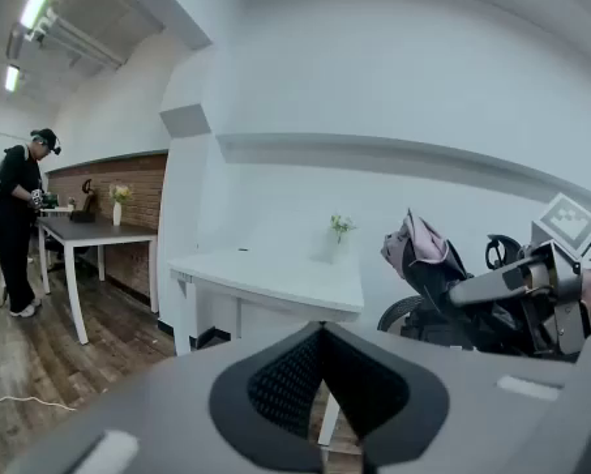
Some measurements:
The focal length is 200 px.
the umbrella at pixel (424, 252) camera distance (inches): 7.7
measured depth of point (380, 270) (inches): 42.5
sensor-to-table at pixel (273, 277) distance (inches): 30.3
distance camera to point (248, 68) (inches): 43.5
camera proximity point (441, 233) vs point (238, 290): point (238, 290)
proximity winner point (277, 321) vs point (150, 270): point (277, 321)
